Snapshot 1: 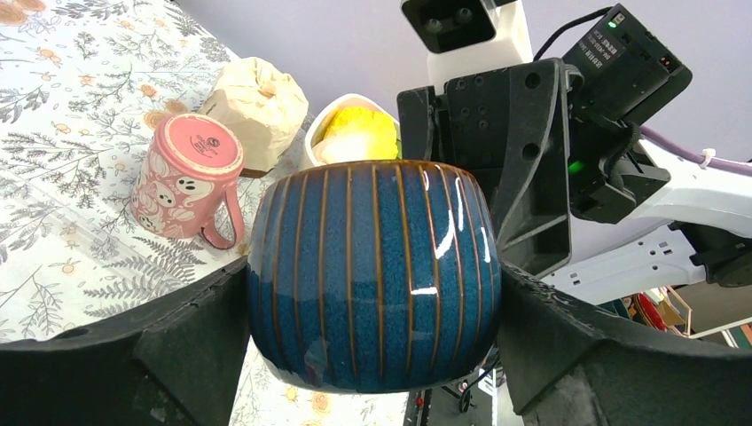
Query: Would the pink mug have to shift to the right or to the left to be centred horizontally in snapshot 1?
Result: right
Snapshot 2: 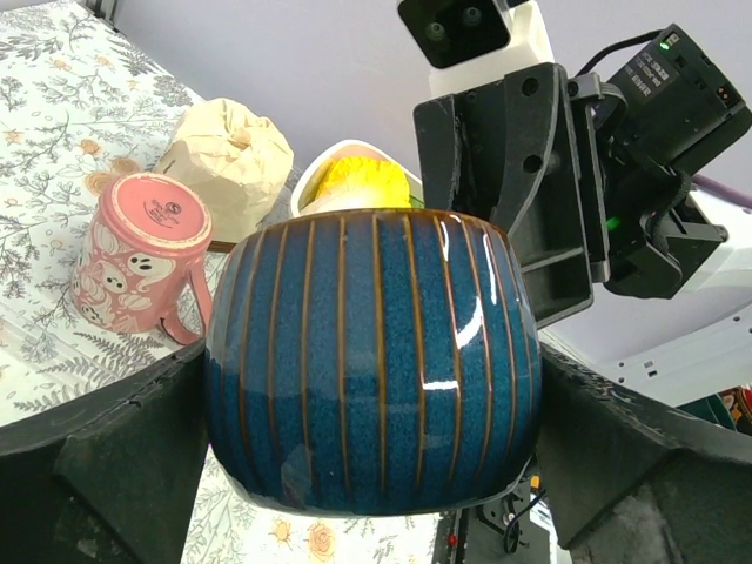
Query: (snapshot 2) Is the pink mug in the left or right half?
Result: left
